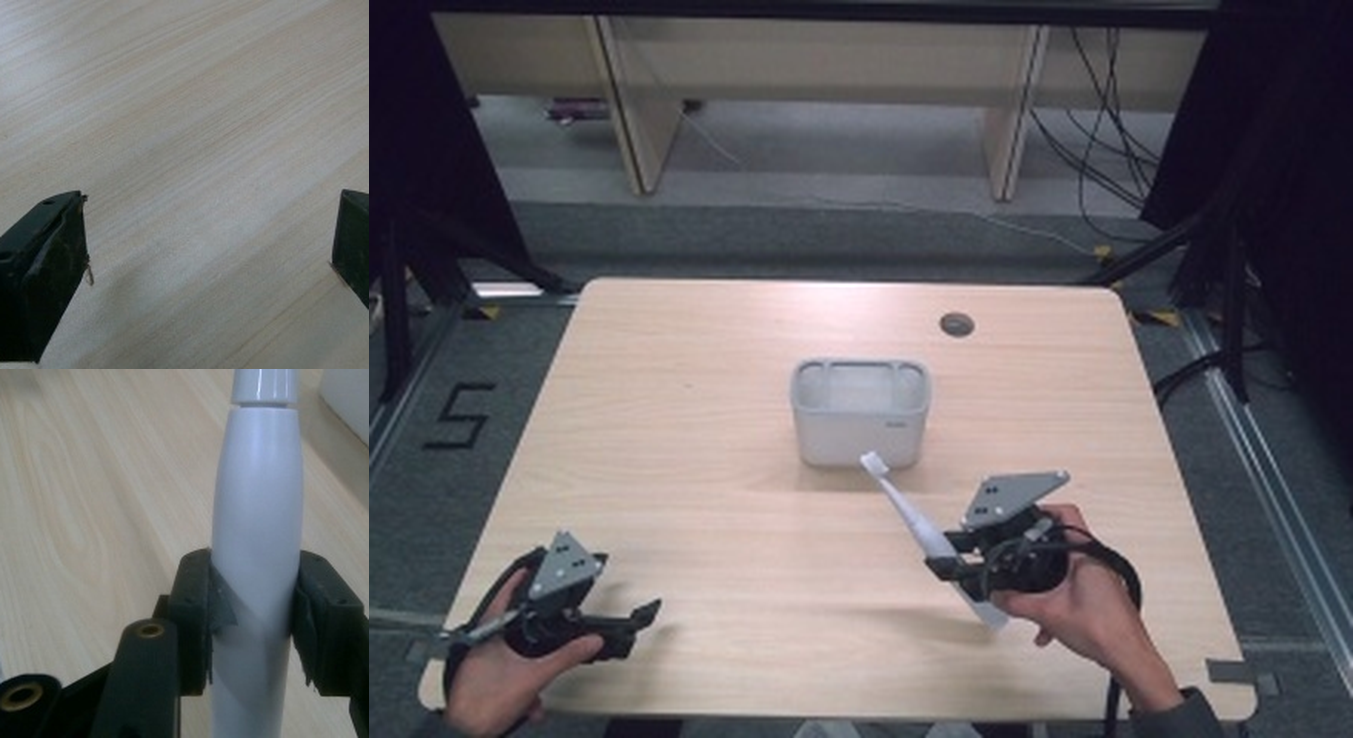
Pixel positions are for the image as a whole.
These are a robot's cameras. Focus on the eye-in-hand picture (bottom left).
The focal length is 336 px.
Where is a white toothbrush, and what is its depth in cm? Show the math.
Pixel: (255, 531)
Edges: (213, 551), (298, 555)
Size in pixels = sqrt((298 - 213)**2 + (555 - 551)**2) = 85 px
True size ~ 2.3 cm
Distance from the camera = focal length * true size / size in pixels = 336 * 2.3 / 85 = 9.1 cm
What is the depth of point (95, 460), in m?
0.245
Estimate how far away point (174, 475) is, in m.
0.238
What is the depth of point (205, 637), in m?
0.075
